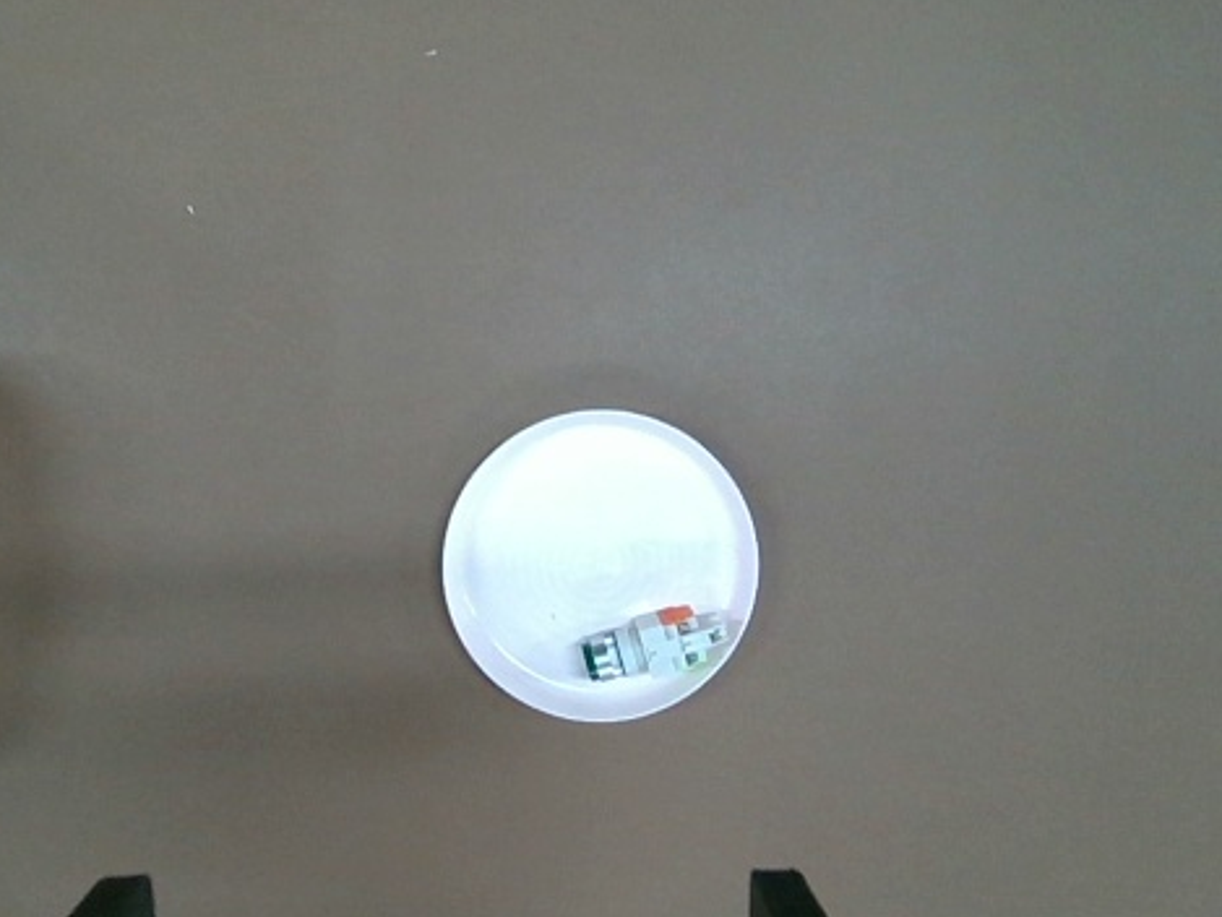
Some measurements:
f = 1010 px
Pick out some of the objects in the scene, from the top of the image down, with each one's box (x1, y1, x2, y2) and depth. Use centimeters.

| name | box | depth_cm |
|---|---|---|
| white round plate | [443, 412, 758, 722] | 60.2 |
| small electrical connector | [581, 604, 730, 683] | 58.0 |

